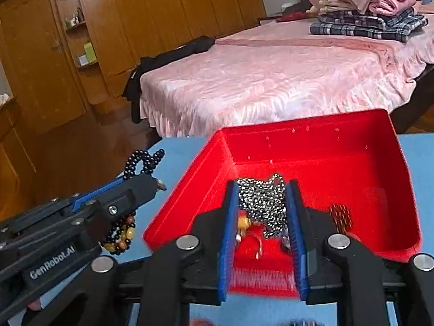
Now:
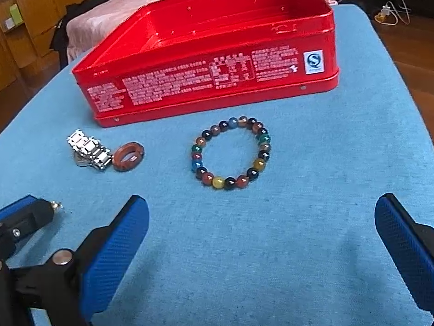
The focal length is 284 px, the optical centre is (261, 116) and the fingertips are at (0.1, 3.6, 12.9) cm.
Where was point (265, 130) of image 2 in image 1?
out of view
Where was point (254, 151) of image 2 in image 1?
out of view
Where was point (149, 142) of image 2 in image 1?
[222, 322]
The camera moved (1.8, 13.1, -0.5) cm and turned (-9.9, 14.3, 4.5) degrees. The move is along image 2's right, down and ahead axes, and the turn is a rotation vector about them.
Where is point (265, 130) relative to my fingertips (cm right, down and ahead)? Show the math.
In image 1: out of view, so can't triangulate
Depth ~ 20.3 cm
Right of the camera = (x - centre x) * depth / focal length = (265 - 261) * 20.3 / 284 = 0.3 cm
Down from the camera = (y - centre y) * depth / focal length = (130 - 116) * 20.3 / 284 = 1.0 cm
Offset = (right, down, depth) - fingertips = (0.3, 1.0, 20.3) - (0.1, 3.6, 12.9) = (0.2, -2.6, 7.4) cm
Between the fingers? no
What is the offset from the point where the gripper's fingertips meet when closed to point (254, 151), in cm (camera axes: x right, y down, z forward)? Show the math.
In image 1: out of view, so can't triangulate
Depth ~ 19.7 cm
Right of the camera = (x - centre x) * depth / focal length = (254 - 261) * 19.7 / 284 = -0.5 cm
Down from the camera = (y - centre y) * depth / focal length = (151 - 116) * 19.7 / 284 = 2.4 cm
Offset = (right, down, depth) - fingertips = (-0.5, 2.4, 19.7) - (0.1, 3.6, 12.9) = (-0.6, -1.2, 6.8) cm
Between the fingers? no
